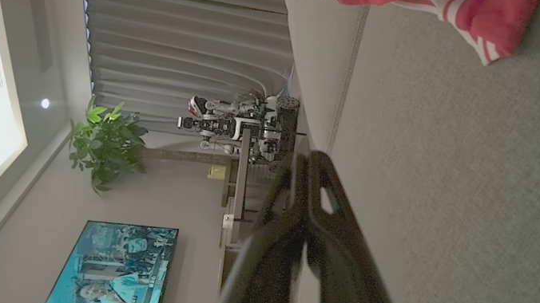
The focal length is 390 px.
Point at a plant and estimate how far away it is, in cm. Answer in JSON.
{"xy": [106, 144], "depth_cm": 356.6}
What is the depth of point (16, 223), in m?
3.01
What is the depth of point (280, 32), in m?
4.00
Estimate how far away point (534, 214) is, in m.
0.19
